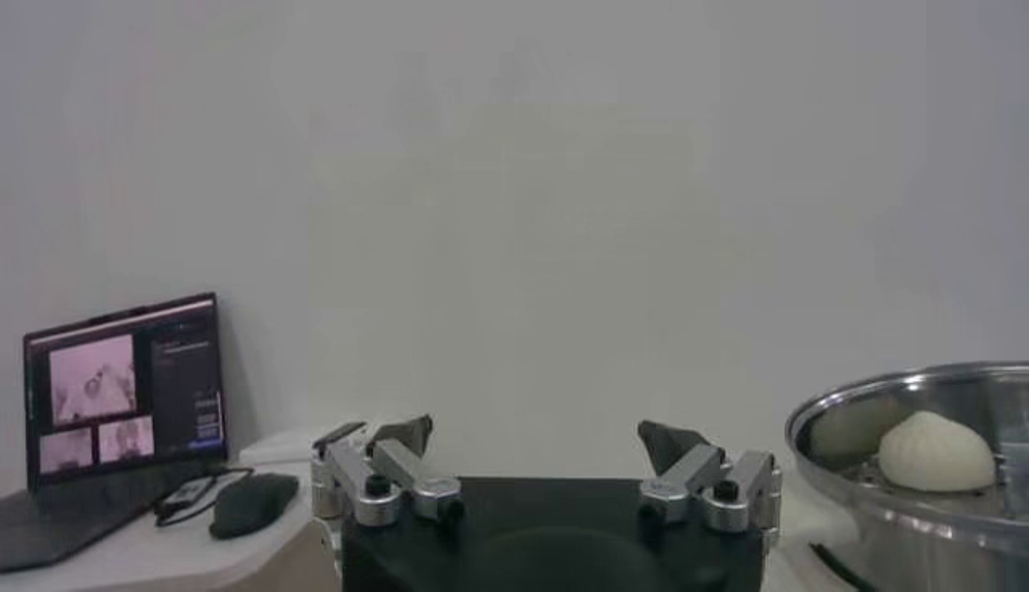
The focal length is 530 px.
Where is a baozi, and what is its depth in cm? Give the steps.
Pixel: (931, 451)
Edges: (935, 414), (935, 491)
Apparent size = 491 - 414 = 77 px
True size ≈ 6.3 cm
Distance = focal length · true size / apparent size = 530 · 6.3 / 77 = 43.4 cm
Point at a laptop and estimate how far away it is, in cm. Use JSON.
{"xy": [122, 402], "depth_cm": 81.1}
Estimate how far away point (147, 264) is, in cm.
84.1
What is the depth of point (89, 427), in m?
0.816
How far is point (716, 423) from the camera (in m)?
0.705
